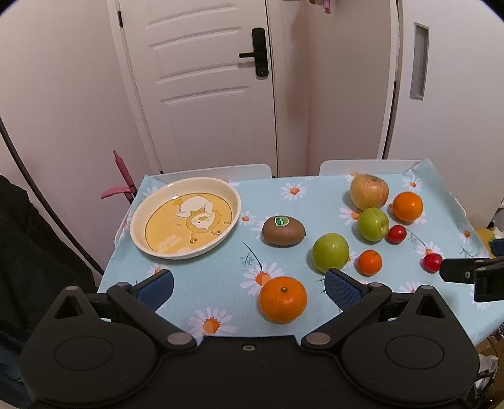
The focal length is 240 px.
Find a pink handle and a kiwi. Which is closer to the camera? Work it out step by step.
Pink handle: at (122, 168), depth ≈ 56.6 cm
Kiwi: at (283, 230), depth ≈ 34.1 cm
Comparison: 34.1 < 56.6
Closer: kiwi
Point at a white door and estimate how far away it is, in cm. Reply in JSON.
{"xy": [202, 85], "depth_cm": 110.1}
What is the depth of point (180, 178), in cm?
48.3
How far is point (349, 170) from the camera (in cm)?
47.3
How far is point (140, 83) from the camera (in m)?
1.057
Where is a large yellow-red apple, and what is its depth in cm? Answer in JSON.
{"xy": [369, 192], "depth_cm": 35.7}
